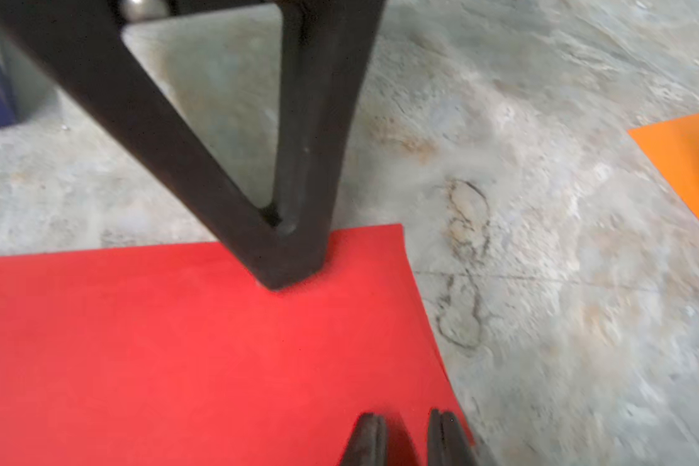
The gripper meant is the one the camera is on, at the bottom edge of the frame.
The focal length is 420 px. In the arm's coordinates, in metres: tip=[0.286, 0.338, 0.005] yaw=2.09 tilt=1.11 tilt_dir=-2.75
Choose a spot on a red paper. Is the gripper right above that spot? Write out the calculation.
Red paper: pixel (68, 419)
Spot straight below the gripper: (398, 450)
Gap right in the image ≈ -0.069 m
Gap up in the image ≈ 0.002 m
Image right, in the arm's axes = (cos(yaw), sin(yaw)) = (cos(2.09), sin(2.09)) = (-0.496, 0.868)
Image up, in the arm's axes = (-sin(yaw), cos(yaw)) = (-0.868, -0.496)
Move = gap right × image right + gap up × image up = -0.069 × (-0.496, 0.868) + 0.002 × (-0.868, -0.496) = (0.032, -0.061) m
Goal = tip + move = (0.286, 0.338) + (0.032, -0.061) = (0.318, 0.277) m
Distance to move = √(0.032² + (-0.061)²) = 0.069 m
Lined up (within 0.02 m)? 0.069 ≥ 0.02, so no
